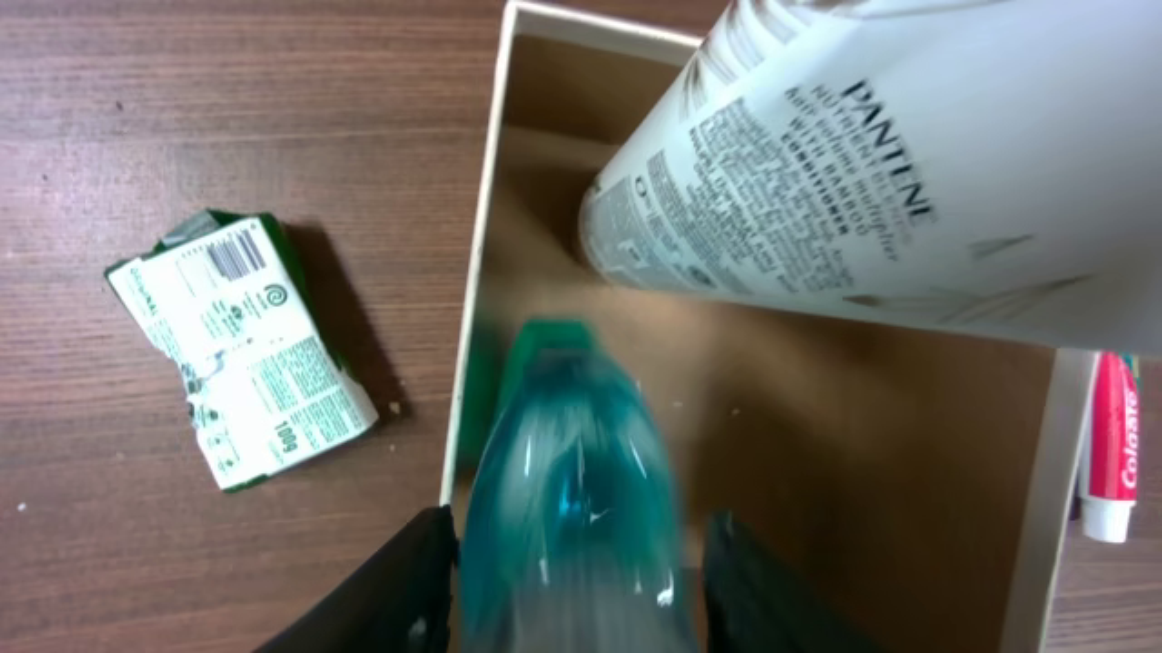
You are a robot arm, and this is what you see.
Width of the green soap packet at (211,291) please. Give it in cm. 4.7
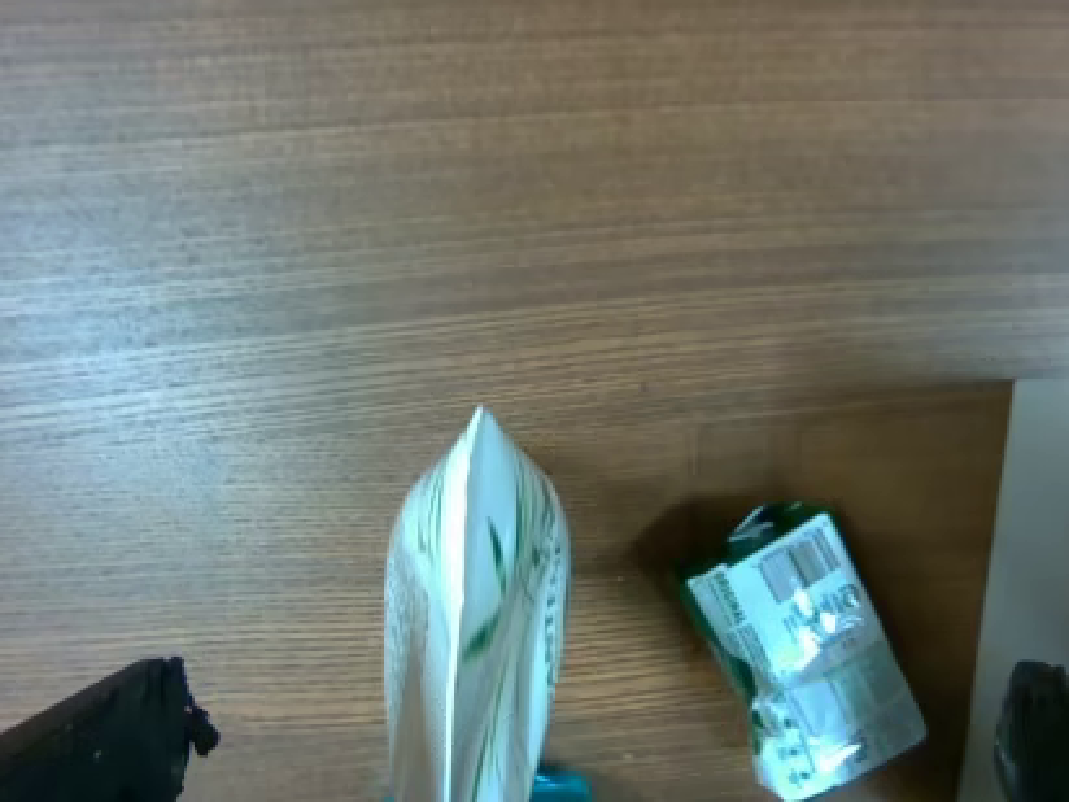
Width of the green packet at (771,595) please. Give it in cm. 5.2
